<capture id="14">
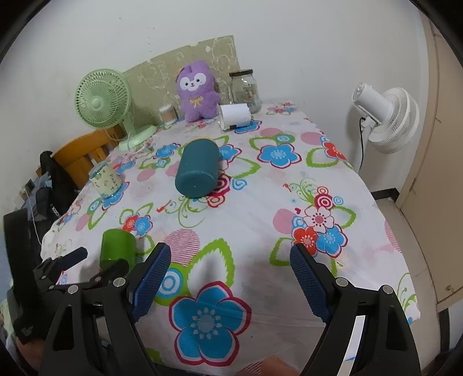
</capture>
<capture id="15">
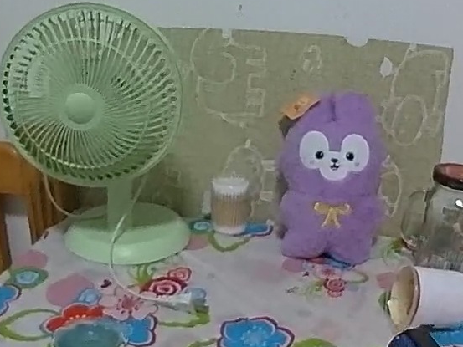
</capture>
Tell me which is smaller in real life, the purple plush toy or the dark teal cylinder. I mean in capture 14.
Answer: The dark teal cylinder
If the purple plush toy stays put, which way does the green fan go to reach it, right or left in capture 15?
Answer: Right
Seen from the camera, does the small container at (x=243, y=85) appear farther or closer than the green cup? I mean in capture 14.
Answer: Farther
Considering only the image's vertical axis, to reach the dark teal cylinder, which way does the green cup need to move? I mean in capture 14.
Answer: Up
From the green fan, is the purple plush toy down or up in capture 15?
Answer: Down
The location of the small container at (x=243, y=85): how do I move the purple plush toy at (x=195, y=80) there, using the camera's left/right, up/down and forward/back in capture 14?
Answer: Right by 6.0 inches, then down by 2.3 inches, then back by 1.5 inches
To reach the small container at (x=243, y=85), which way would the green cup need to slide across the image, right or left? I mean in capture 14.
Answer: Right
